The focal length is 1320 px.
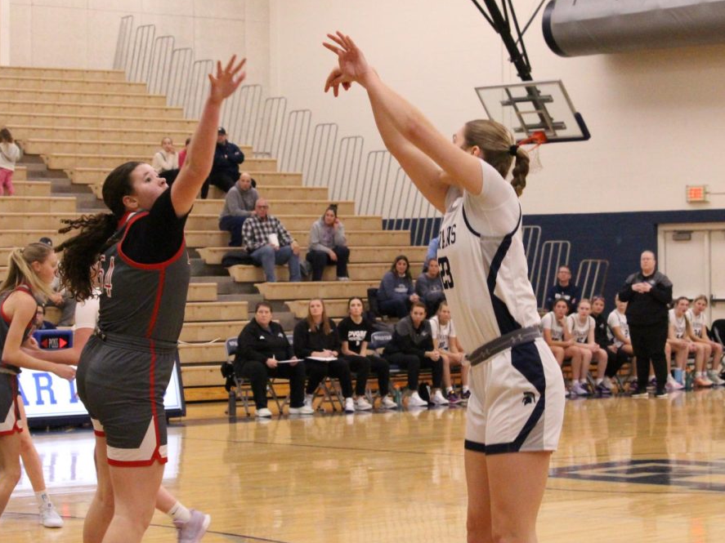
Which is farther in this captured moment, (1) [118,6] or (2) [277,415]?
(1) [118,6]

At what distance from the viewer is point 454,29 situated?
24.7 meters

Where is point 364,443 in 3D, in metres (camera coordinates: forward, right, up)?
(11.88, 0.01, -1.55)

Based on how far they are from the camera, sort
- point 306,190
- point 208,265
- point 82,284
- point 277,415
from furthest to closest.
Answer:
point 306,190 > point 208,265 > point 277,415 > point 82,284

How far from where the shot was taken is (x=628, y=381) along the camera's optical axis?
61.9 ft

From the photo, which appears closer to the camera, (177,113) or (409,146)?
(409,146)

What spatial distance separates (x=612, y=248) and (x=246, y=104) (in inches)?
319

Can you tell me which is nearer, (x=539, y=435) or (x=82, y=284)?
(x=539, y=435)

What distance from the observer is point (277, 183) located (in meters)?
23.3

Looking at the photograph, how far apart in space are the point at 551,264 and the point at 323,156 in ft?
17.1

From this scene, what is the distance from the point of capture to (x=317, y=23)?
1046 inches

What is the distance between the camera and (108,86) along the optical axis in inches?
963

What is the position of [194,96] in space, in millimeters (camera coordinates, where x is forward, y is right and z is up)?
(26005, -3295, 3440)

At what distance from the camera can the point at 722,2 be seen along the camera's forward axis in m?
20.0

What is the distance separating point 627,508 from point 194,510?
2.74 meters

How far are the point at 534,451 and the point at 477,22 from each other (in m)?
21.1

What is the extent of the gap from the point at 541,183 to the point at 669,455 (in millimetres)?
13636

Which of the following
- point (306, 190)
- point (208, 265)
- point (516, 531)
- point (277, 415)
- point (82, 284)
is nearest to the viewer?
point (516, 531)

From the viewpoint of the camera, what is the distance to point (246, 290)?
1935cm

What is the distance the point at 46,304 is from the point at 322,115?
1118cm

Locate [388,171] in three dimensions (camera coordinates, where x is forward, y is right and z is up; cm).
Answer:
(2513, 50, 191)

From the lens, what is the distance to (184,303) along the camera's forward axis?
471 cm

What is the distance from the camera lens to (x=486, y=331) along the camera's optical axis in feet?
13.4
